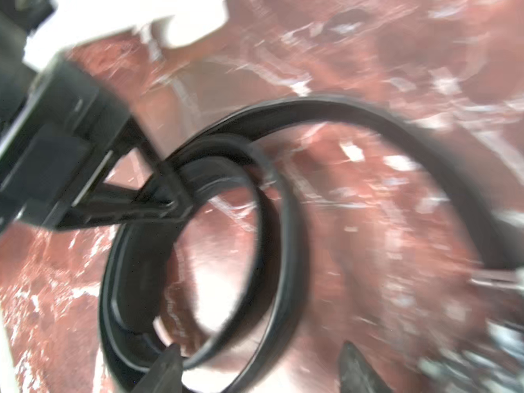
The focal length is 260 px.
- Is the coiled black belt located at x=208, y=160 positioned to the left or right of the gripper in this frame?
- Left for the coiled black belt located at x=208, y=160.
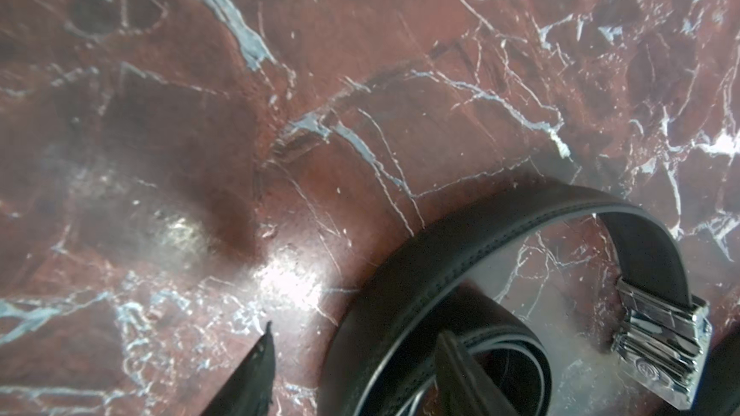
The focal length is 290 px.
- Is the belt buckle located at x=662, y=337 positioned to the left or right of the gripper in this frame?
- Right for the belt buckle located at x=662, y=337.
